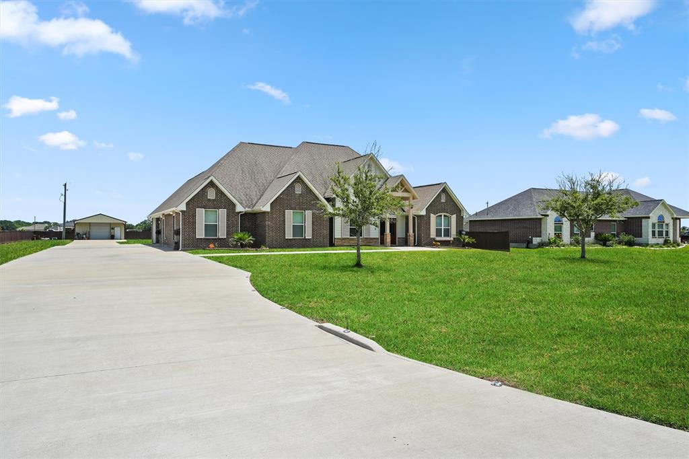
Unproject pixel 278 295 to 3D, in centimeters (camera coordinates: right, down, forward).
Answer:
(-161, 161, 1152)

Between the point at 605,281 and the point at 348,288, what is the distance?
26.1 ft

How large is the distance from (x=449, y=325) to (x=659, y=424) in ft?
13.1

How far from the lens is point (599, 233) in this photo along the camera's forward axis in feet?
145

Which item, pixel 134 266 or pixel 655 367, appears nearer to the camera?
pixel 655 367

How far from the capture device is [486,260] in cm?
2089

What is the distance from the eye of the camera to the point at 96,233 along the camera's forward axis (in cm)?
6950

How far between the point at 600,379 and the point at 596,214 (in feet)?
70.7

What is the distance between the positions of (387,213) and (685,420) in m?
16.1

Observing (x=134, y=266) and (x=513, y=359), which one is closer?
(x=513, y=359)

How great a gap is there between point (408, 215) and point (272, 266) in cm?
1977

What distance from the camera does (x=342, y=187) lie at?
18.9m

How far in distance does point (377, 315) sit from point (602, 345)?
12.5 feet

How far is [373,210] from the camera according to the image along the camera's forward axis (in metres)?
19.1

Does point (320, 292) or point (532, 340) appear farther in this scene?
point (320, 292)

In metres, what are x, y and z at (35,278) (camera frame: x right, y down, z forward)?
(-9.33, 1.50, 14.30)

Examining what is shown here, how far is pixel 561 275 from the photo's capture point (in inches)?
618

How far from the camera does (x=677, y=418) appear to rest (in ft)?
14.9

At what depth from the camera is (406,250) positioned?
2912 centimetres

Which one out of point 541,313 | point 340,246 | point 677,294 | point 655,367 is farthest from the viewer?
point 340,246

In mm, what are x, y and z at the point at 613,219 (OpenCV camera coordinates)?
(25995, -943, 45750)

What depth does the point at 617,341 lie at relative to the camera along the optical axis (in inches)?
293

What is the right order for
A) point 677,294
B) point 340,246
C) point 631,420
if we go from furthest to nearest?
point 340,246 → point 677,294 → point 631,420
